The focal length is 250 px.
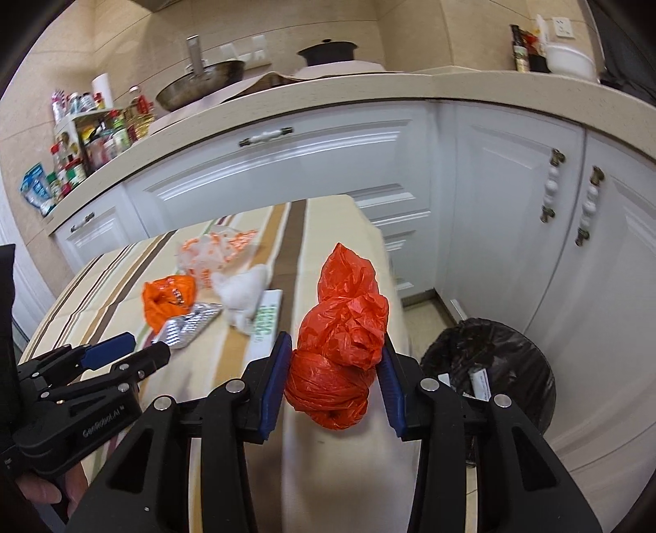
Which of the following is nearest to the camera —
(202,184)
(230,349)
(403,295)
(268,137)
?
(230,349)

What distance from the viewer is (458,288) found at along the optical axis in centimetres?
69.1

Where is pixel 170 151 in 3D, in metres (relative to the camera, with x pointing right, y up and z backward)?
(-0.359, 0.277, -0.425)

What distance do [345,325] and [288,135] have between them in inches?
20.05

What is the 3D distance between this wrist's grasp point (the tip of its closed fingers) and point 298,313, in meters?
0.089

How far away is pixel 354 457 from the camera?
0.376 ft

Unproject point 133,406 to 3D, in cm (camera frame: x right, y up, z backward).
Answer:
(-9.9, -6.6, -8.3)

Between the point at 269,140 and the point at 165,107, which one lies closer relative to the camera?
the point at 269,140

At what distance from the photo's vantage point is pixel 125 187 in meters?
0.449

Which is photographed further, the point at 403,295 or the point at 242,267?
the point at 403,295

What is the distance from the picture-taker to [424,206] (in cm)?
65.7

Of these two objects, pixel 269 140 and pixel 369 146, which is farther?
pixel 369 146

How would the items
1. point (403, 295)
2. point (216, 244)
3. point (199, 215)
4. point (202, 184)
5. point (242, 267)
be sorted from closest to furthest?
point (216, 244)
point (242, 267)
point (202, 184)
point (199, 215)
point (403, 295)

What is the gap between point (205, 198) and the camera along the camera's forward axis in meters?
0.529

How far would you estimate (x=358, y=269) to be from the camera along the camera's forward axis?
12.9 centimetres

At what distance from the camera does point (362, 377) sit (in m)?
0.103

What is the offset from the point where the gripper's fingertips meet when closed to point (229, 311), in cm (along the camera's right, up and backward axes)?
(-8.7, 0.6, -7.0)

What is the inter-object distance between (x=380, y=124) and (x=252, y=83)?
1.040ft

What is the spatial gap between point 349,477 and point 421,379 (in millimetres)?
81

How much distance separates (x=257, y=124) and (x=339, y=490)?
1.915ft

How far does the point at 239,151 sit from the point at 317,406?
0.543 m

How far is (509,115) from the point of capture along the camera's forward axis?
11.27 inches

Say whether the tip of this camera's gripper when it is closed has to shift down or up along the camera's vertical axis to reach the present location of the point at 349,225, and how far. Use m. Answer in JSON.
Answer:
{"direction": "up", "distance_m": 0.102}

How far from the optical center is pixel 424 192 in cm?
63.0

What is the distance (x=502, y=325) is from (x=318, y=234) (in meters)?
0.391

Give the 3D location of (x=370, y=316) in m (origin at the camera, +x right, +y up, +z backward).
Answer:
(0.017, -0.017, -0.105)

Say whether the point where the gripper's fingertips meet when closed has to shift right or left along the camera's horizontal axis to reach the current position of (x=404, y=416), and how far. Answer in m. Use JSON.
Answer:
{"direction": "right", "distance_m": 0.021}
